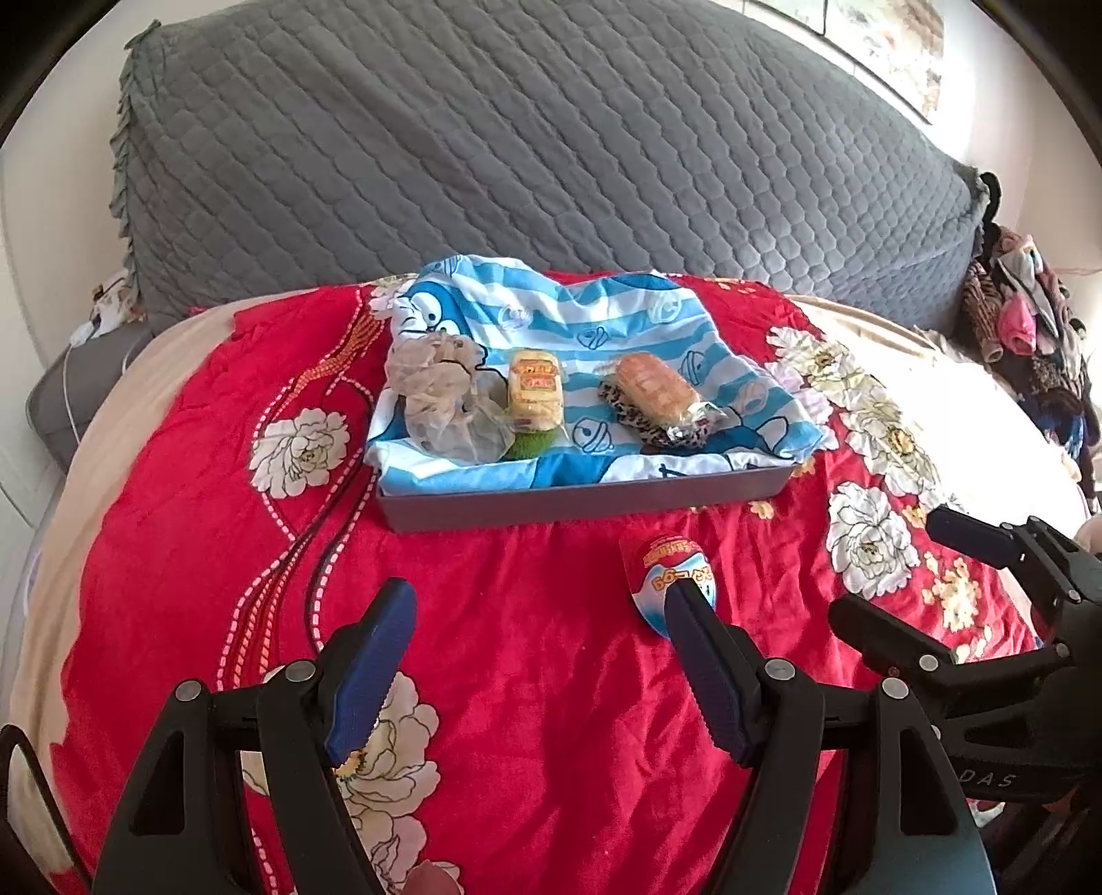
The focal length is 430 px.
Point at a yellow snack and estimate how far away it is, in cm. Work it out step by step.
Position in the image: (534, 371)
Edge pixels: (508, 390), (561, 389)
Size in the image = sqrt((561 - 508)^2 + (390 - 389)^2) = 53 px
Real size: about 3.8 cm
Depth = focal length * real size / size in the image = 430 * 3.8 / 53 = 30.8 cm
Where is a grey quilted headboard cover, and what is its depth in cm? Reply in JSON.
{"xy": [817, 200], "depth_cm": 57.5}
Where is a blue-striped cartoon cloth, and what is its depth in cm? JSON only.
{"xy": [499, 303], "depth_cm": 37.4}
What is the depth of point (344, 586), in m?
0.238
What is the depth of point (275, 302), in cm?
42.8
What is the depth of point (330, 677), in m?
0.071
